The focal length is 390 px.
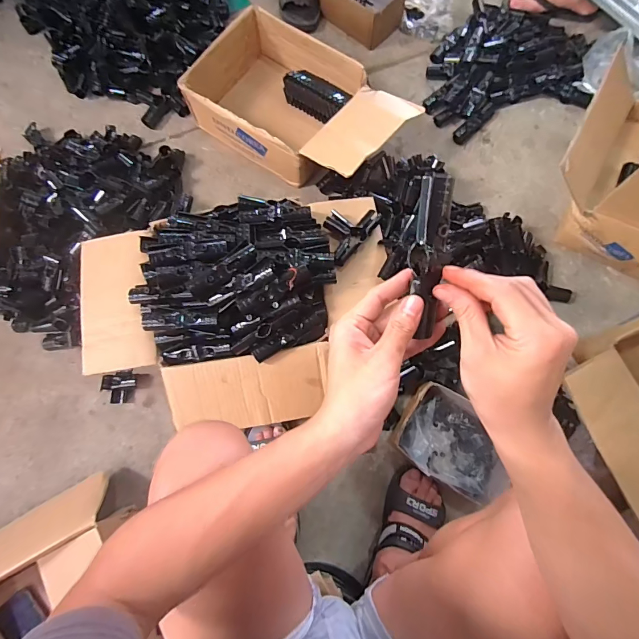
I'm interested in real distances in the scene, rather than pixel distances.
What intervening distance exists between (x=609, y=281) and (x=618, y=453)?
0.39m

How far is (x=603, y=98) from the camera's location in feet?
2.35

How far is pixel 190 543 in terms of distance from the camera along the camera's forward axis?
1.021ft

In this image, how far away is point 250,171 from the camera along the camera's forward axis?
925 millimetres

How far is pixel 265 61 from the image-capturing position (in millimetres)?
990

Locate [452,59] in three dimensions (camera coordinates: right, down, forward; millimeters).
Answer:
(327, -639, 943)

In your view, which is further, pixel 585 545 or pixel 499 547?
pixel 499 547

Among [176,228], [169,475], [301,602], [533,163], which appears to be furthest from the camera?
[533,163]

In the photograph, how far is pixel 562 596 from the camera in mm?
325

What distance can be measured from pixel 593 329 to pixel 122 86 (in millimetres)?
1234

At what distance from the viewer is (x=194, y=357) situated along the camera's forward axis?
0.71 m

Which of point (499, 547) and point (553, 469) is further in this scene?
point (499, 547)

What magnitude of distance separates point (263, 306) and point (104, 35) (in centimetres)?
84.4

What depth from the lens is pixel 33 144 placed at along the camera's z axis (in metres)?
0.93

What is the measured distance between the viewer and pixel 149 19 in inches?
36.24

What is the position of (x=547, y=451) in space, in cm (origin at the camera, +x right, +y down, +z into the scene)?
(17.1, 9.9, 29.6)

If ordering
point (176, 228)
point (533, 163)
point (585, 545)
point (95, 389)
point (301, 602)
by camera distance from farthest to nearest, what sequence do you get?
1. point (533, 163)
2. point (95, 389)
3. point (176, 228)
4. point (301, 602)
5. point (585, 545)

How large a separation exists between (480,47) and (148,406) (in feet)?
3.74

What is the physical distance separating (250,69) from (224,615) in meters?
1.10

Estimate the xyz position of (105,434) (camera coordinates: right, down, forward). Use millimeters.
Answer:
(-432, 231, 798)

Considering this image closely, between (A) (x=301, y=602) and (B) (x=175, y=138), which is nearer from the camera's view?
(A) (x=301, y=602)

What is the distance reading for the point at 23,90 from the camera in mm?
1014

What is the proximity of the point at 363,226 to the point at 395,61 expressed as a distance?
22.83 inches
